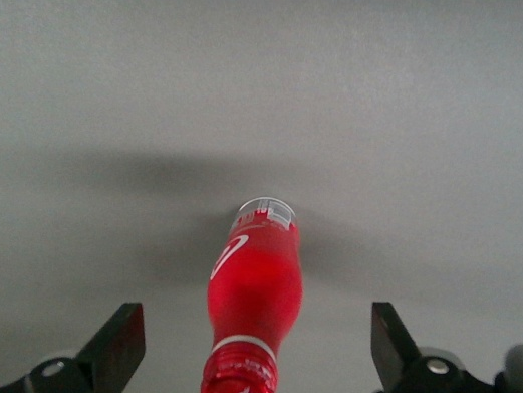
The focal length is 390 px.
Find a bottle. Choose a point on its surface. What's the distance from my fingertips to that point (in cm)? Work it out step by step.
Where the fingertips would meet: at (253, 309), depth ≈ 15.5 cm
Bottle: at (254, 308), depth ≈ 16.6 cm
Forward = object depth - fingertip depth = 16.6 - 15.5 = 1.1 cm
Right of the fingertips ≈ 0.0 cm
Down from the fingertips ≈ 0.3 cm
Total distance = sqrt(forward^2 + right^2 + down^2) = sqrt(1.1^2 + 0.0^2 + 0.3^2) = 1.1 cm
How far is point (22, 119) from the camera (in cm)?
28.0
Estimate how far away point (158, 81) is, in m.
0.275
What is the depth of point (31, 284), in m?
0.308
